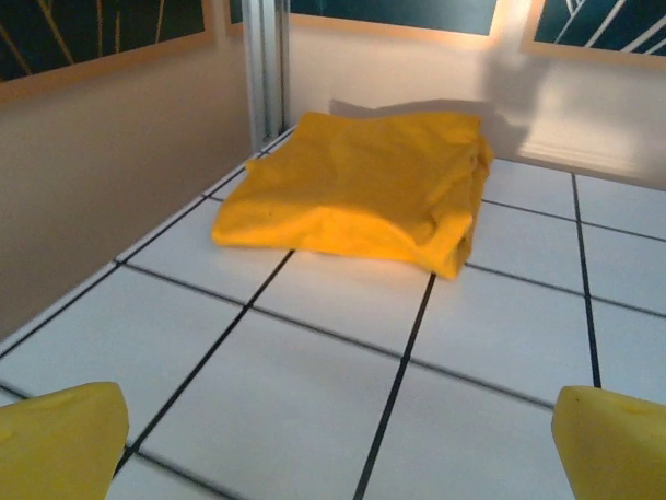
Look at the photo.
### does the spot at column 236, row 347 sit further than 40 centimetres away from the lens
no

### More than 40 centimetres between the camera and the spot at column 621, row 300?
no

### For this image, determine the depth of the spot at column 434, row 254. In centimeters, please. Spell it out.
twenty-seven centimetres

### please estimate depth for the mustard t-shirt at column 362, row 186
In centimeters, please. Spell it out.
thirty-two centimetres

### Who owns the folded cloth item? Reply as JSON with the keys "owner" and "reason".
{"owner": null, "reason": "The photo doesn't show who owns it."}

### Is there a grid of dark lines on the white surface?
Yes, dark lines cross the white surface in a grid.

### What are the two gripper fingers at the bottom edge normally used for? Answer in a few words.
Grasping and holding objects

